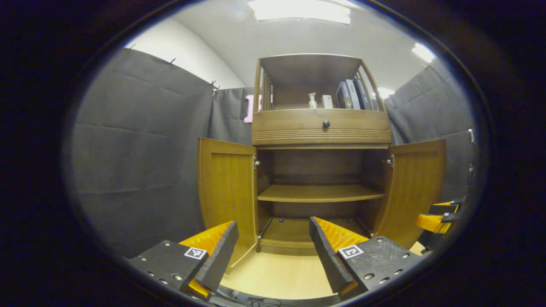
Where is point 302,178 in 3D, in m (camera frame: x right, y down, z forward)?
(0.184, 0.166, 0.816)

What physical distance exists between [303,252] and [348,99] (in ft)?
2.995

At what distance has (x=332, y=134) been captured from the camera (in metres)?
0.463

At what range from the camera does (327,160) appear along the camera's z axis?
789mm

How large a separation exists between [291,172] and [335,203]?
0.387m

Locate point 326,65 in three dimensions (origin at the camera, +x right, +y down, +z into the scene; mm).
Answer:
(326, -609, 601)

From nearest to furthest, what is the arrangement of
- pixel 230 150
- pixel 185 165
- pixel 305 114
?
pixel 230 150
pixel 305 114
pixel 185 165

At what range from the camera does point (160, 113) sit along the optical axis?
2.184 ft

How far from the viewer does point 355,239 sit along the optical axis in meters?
0.081

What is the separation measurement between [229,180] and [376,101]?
0.715 m

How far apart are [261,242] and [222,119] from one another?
112.9 centimetres

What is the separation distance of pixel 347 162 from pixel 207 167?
0.777 metres

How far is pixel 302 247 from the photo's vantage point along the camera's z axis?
1.620ft

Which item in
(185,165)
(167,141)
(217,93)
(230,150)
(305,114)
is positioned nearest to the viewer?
(230,150)

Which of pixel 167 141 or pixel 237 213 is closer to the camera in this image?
pixel 237 213

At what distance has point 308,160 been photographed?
811 mm

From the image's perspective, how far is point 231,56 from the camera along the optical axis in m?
1.498

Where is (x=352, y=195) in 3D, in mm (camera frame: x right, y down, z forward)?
(343, 193, 486)

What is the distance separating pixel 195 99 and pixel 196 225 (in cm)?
120.1

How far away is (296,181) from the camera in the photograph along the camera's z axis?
32.38 inches

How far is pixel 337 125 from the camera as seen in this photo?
45.9cm

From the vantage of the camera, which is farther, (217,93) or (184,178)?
(217,93)

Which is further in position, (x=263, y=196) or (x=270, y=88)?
(x=270, y=88)
